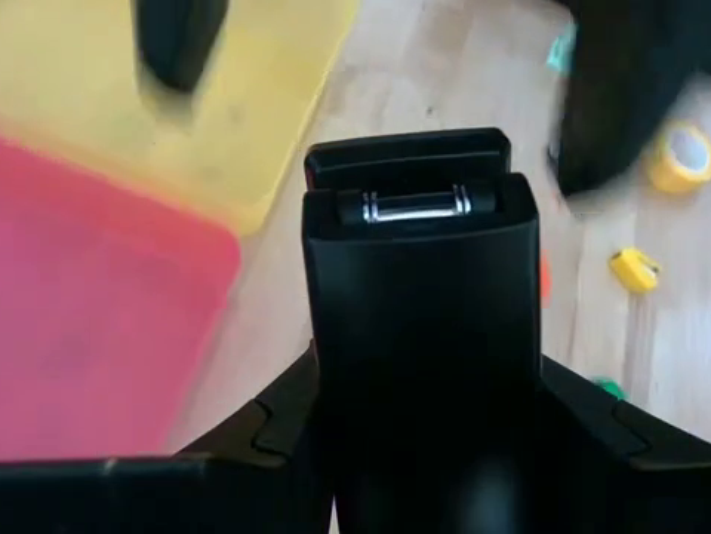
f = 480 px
**What's the camera depth reading for the spot at (411, 315)?
A. 0.04 meters
B. 0.07 meters**
B

**i need the depth for the spot at (135, 337)
A. 0.62 meters
B. 0.29 meters
C. 1.34 meters**
B

**does the camera sit more than 0.43 meters from the spot at (205, 200)
A. Yes
B. No**
B

**Who is nearer to the camera, the spot at (571, 233) or the spot at (175, 166)?
A. the spot at (175, 166)
B. the spot at (571, 233)**
A

**closer to camera: the spot at (86, 34) or the spot at (82, 324)?
A. the spot at (86, 34)
B. the spot at (82, 324)**
B

